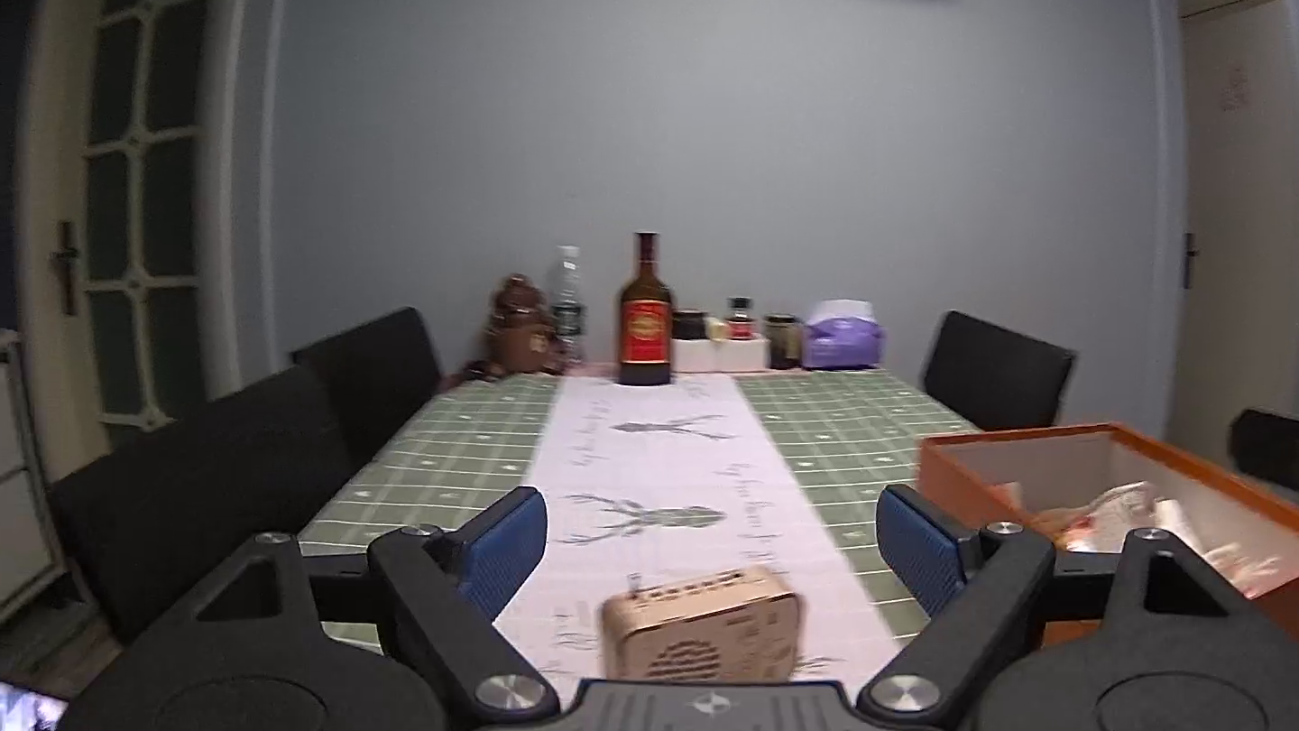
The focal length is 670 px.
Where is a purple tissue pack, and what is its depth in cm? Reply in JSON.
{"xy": [843, 339], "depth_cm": 123.5}
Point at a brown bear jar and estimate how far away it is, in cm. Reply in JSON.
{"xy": [523, 330], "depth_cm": 116.0}
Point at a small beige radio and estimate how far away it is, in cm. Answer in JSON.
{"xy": [704, 624], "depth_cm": 33.7}
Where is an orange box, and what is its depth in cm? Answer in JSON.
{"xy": [1249, 502], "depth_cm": 35.9}
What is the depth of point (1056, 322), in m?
1.39
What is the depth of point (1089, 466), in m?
0.52
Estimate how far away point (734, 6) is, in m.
1.20
